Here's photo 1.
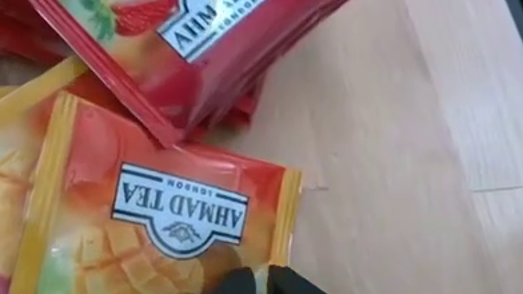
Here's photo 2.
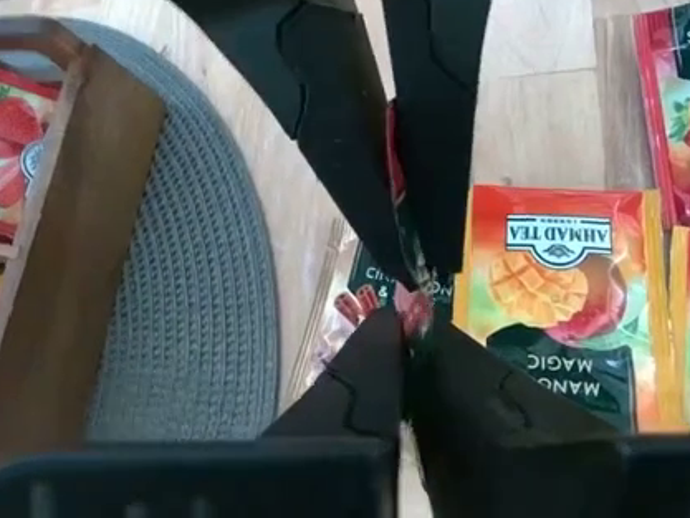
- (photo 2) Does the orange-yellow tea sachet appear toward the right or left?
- right
